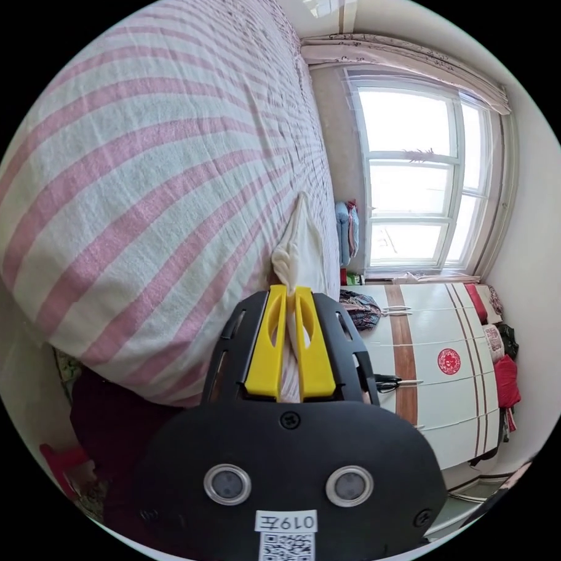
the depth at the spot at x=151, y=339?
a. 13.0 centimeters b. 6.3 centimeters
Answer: a
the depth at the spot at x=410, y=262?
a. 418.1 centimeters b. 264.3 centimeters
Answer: a
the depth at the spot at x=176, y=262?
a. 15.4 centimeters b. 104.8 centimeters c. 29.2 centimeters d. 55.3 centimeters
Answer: a
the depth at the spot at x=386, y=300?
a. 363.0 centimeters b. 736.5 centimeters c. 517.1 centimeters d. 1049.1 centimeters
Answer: a
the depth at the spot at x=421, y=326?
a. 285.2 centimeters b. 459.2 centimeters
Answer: a
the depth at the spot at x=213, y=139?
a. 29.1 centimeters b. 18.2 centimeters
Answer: b
